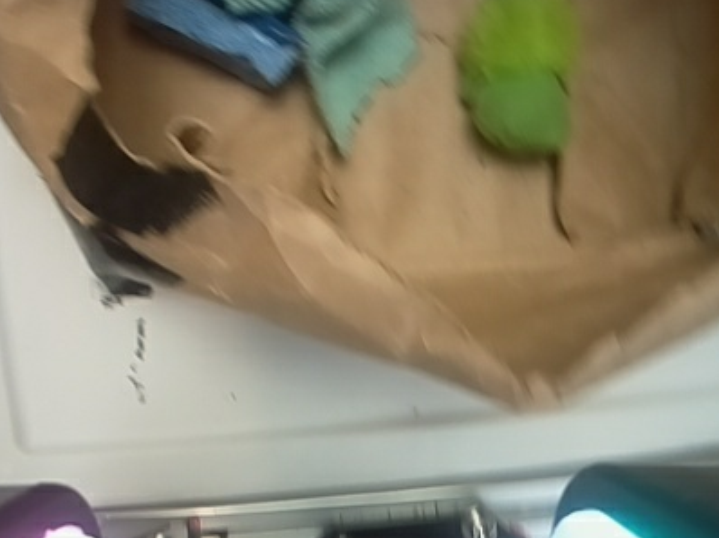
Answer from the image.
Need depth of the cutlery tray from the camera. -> This photo doesn't show any cutlery tray.
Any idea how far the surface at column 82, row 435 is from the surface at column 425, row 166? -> A straight line from the surface at column 82, row 435 to the surface at column 425, row 166 would be 17.4 cm long.
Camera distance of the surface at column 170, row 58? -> The estimated depth of the surface at column 170, row 58 from the camera is 21.1 cm.
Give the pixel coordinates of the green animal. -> column 517, row 62
